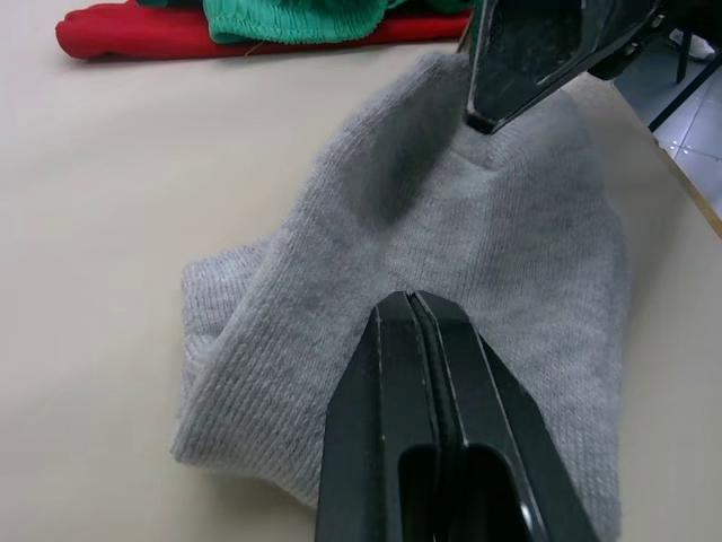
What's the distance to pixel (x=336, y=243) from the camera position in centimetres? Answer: 9.9 centimeters
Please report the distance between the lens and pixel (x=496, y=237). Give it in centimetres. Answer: 11.5 centimeters
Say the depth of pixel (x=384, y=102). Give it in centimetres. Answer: 11.4 centimeters
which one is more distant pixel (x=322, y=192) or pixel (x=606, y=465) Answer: Pixel (x=322, y=192)
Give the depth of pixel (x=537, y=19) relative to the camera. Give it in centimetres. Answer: 9.1 centimeters
